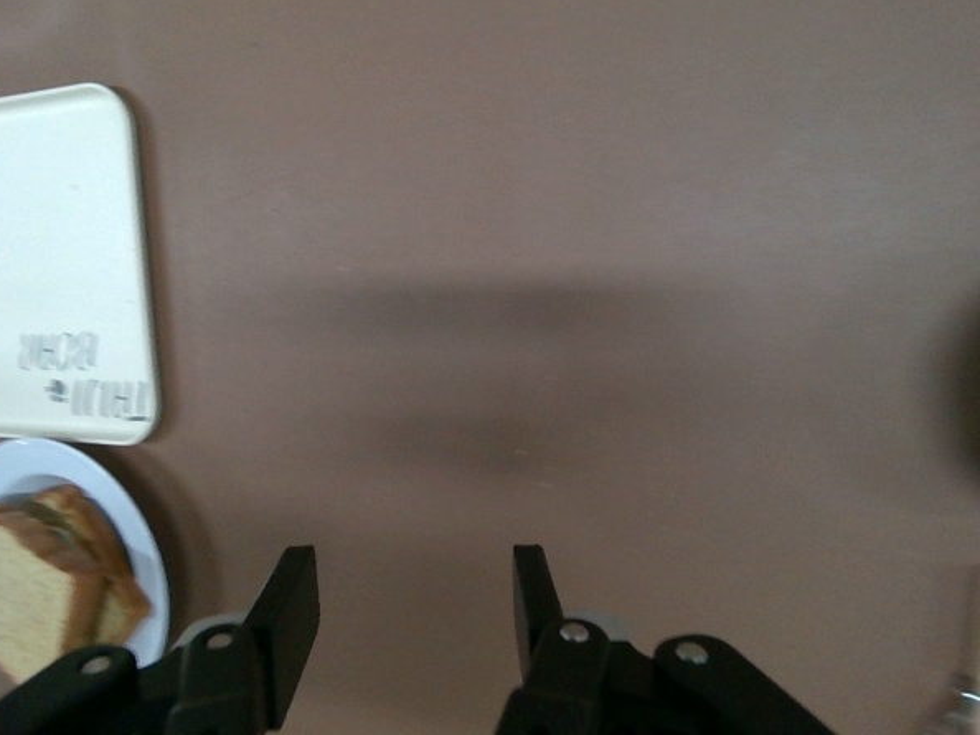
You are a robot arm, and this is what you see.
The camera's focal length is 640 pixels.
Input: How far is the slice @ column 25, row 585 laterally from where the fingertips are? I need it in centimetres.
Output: 28.9 cm left.
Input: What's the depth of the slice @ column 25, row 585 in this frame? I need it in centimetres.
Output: Roughly 44.5 cm.
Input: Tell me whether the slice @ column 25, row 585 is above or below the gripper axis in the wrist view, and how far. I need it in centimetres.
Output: 14.4 cm down.
